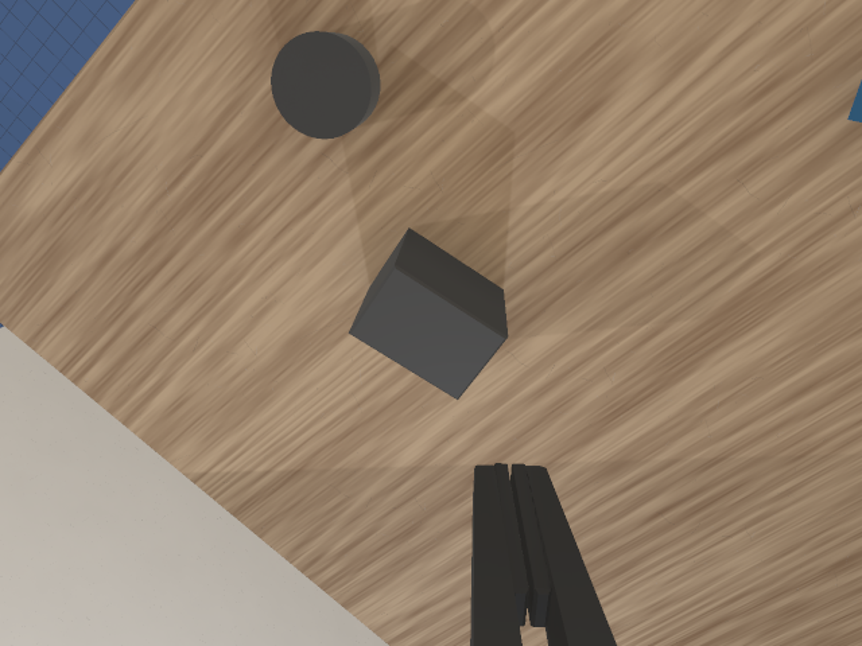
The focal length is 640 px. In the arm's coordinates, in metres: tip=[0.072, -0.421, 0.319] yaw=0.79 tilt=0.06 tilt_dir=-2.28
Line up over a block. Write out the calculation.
Block: at (433, 315)
Where the gripper would land: (489, 188)
Gap right in the image ≈ -0.025 m
Gap up in the image ≈ -0.049 m
Image right, in the arm's axes = (cos(yaw), sin(yaw)) = (cos(0.79), sin(0.79)) = (0.704, 0.710)
Image up, in the arm's axes = (-sin(yaw), cos(yaw)) = (-0.710, 0.704)
Move = gap right · image right + gap up · image up = -0.025 · (0.704, 0.710) + (-0.049) · (-0.710, 0.704) = (0.017, -0.052) m
New position = tip + move = (0.072, -0.421) + (0.017, -0.052) = (0.089, -0.473) m
Length of the move = √(0.017² + (-0.052)²) = 0.055 m
Lined up before the move (within 0.02 m)? 0.055 ≥ 0.02, so no
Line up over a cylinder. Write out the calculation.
Cylinder: at (325, 84)
Where the gripper would land: (489, 188)
Gap right in the image ≈ -0.082 m
Gap up in the image ≈ 0.054 m
Image right, in the arm's axes = (cos(yaw), sin(yaw)) = (cos(0.79), sin(0.79)) = (0.704, 0.710)
Image up, in the arm's axes = (-sin(yaw), cos(yaw)) = (-0.710, 0.704)
Move = gap right · image right + gap up · image up = -0.082 · (0.704, 0.710) + 0.054 · (-0.710, 0.704) = (-0.096, -0.020) m
New position = tip + move = (0.072, -0.421) + (-0.096, -0.020) = (-0.024, -0.441) m
Length of the move = √((-0.096)² + (-0.020)²) = 0.098 m
Lined up before the move (within 0.02 m)? 0.098 ≥ 0.02, so no
